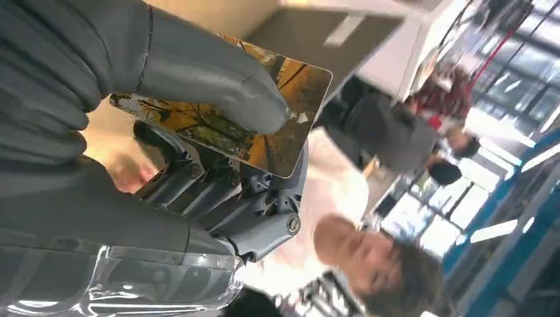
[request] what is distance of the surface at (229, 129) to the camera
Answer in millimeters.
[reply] 123 mm.
